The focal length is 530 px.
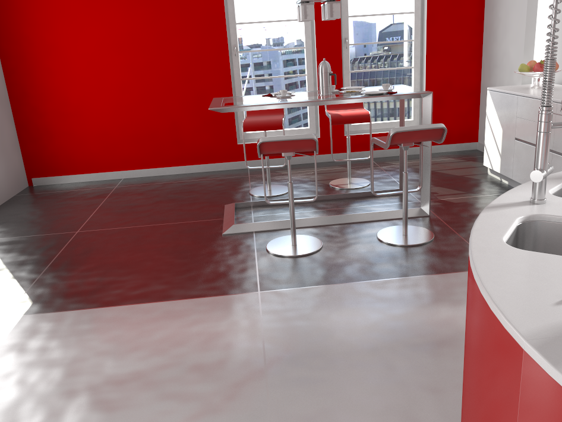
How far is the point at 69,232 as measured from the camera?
178 inches

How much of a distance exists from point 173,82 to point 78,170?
5.05 ft

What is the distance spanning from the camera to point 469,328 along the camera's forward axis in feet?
4.47

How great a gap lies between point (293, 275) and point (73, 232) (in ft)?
7.18

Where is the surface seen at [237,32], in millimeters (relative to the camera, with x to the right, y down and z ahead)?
(-494, -2045, 6076)

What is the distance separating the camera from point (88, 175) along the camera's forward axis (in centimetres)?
629

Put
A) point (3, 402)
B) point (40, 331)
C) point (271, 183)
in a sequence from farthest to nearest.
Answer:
point (271, 183), point (40, 331), point (3, 402)

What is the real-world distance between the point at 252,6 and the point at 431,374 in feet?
16.0

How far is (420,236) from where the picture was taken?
3.86 m

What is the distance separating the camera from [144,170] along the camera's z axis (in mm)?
6324

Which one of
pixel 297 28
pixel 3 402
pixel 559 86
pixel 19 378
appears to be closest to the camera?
pixel 3 402

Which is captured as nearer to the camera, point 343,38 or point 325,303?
point 325,303

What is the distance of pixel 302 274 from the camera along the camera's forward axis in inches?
134

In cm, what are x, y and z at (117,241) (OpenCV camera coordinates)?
(-131, 24, 425)

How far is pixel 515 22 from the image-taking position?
5.42m

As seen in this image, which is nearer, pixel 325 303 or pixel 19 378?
pixel 19 378

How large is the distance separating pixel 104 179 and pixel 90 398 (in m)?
4.36

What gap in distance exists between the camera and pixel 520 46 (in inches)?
211

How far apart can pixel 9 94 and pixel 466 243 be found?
202 inches

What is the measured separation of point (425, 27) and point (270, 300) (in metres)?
4.41

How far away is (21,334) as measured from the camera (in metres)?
2.91

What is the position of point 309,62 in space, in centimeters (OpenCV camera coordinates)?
(34, -175, 622)

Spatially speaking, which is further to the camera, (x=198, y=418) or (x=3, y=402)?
(x=3, y=402)
